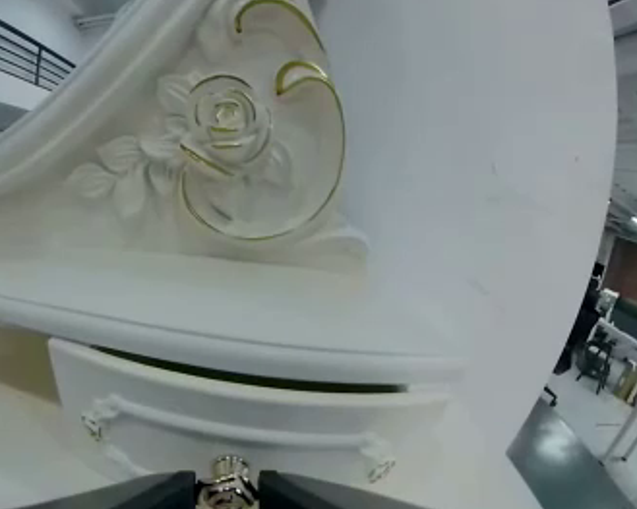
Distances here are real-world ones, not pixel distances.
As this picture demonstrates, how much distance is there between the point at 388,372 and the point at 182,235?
17.3cm

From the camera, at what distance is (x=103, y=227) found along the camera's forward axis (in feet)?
0.634

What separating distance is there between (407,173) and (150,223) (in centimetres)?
20.8

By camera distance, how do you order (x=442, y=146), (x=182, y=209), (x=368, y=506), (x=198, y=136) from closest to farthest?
(x=368, y=506)
(x=198, y=136)
(x=182, y=209)
(x=442, y=146)

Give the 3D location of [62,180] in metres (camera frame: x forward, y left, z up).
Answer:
(0.178, 0.195, 0.072)

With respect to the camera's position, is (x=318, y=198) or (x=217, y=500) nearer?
(x=217, y=500)

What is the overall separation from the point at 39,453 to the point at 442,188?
1.134 feet

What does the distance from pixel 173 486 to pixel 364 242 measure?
0.654ft

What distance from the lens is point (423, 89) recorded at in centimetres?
24.1

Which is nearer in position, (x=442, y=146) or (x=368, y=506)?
(x=368, y=506)

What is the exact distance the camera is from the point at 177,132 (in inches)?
7.49

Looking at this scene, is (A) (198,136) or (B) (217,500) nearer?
(B) (217,500)

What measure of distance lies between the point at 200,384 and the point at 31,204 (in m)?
0.232

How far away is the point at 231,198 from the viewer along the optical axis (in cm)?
20.4

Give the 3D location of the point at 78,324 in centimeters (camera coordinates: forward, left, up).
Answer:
(8.2, 8.8, -2.2)

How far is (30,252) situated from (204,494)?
0.256 meters

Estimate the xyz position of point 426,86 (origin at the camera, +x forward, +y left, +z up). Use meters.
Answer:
(0.241, -0.093, 0.139)

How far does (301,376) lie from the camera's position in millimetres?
93

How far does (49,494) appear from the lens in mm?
67

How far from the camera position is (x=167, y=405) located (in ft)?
0.296

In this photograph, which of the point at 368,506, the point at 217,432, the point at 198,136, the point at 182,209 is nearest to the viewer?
the point at 368,506

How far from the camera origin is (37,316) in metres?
0.079

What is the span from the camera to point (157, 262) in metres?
0.186
